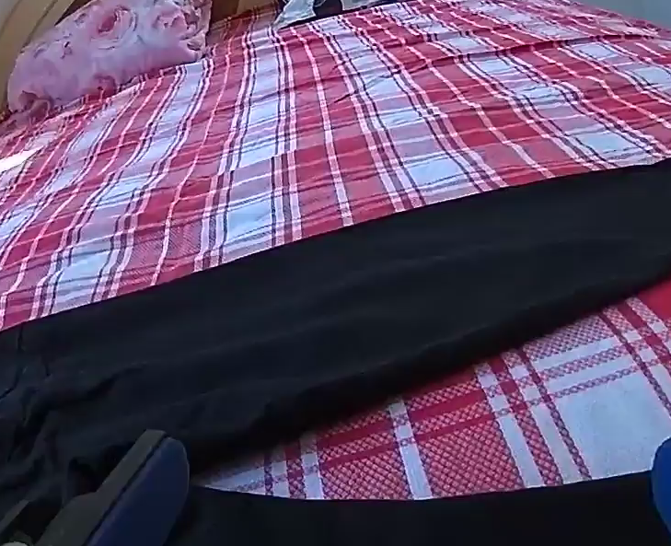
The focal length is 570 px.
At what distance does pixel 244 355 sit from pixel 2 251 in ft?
1.375

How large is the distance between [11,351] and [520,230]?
387 millimetres

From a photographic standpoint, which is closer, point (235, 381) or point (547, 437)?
point (547, 437)

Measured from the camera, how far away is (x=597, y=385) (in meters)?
0.213

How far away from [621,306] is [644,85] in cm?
46.7

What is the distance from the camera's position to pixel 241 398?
0.810ft

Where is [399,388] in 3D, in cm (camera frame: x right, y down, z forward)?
(2.7, 5.0, 24.2)

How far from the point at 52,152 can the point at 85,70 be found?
16.22 inches

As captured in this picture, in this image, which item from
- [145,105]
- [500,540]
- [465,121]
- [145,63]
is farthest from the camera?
[145,63]

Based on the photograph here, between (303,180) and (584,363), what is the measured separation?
351 millimetres

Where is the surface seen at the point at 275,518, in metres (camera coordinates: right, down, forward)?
(-0.024, 0.091, 0.195)

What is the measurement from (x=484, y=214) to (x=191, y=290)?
0.214 metres

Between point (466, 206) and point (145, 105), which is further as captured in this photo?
point (145, 105)

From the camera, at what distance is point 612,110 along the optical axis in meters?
0.527

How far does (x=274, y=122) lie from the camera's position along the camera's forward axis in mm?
699

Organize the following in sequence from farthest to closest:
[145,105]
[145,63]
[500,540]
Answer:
[145,63]
[145,105]
[500,540]

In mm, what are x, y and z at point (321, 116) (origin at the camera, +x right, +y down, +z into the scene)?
(-20, -191, 673)

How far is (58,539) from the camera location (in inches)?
2.99

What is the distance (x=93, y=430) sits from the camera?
0.295 m

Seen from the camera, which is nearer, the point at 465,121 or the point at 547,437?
the point at 547,437

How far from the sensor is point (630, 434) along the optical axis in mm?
190

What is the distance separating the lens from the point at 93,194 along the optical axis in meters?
0.630

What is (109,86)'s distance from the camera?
47.29 inches
